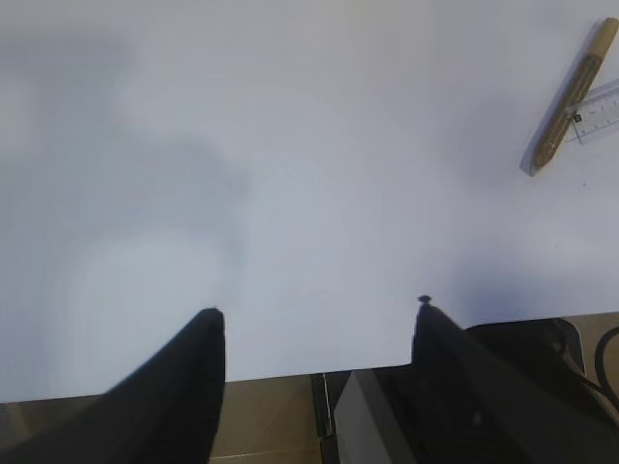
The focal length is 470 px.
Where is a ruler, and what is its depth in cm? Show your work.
Location: (596, 113)
Opposite edges: (586, 97), (601, 135)
Size in the image = √((601 − 586)² + (135 − 97)²) = 41 px
Real size ≈ 3.1 cm
Depth = focal length × real size / size in the image = 470 × 3.1 / 41 = 35.5 cm
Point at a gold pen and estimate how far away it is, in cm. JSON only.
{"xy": [590, 65], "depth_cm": 35.2}
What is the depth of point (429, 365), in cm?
10.4
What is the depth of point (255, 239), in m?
0.35
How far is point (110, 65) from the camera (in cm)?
35.4
